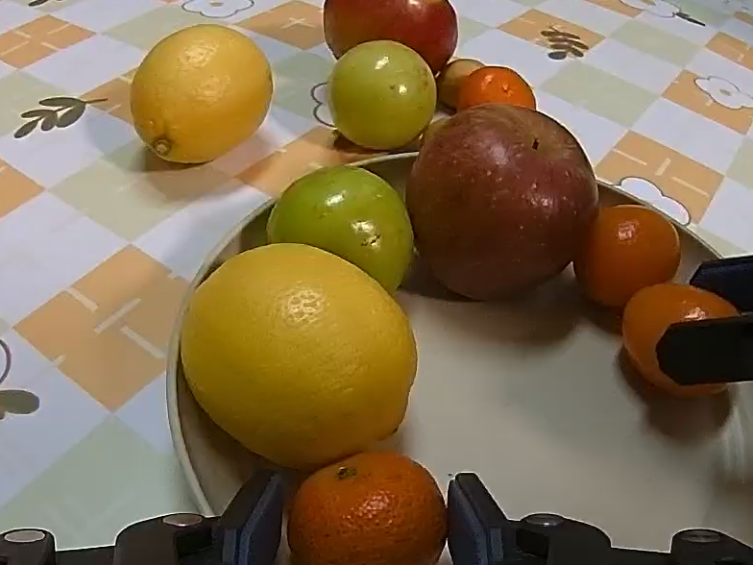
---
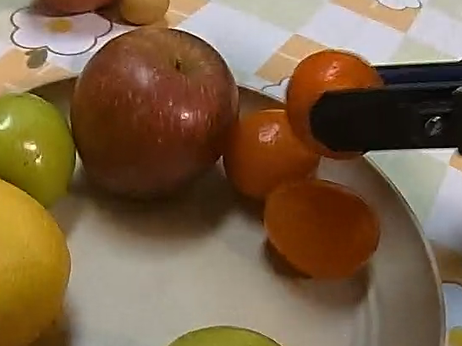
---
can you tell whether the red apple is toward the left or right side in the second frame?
Left
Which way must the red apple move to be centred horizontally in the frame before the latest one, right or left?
Left
